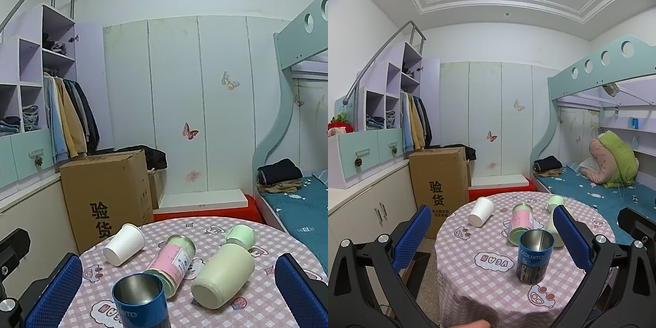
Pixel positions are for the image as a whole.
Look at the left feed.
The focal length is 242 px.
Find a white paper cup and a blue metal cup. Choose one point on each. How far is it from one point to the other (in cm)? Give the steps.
White paper cup: pixel (124, 245), depth ≈ 51.5 cm
Blue metal cup: pixel (143, 315), depth ≈ 24.8 cm
Difference across the image ≈ 7.8 cm
Depth difference = 51.5 - 24.8 = 26.7 cm
Total distance = √(difference across the image² + depth difference²) = √(7.8² + 26.7²) = 27.8 cm
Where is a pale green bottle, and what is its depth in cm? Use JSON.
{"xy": [226, 274], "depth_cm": 35.5}
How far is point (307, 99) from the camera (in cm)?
165.1
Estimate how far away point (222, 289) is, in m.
0.34
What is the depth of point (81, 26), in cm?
152.1
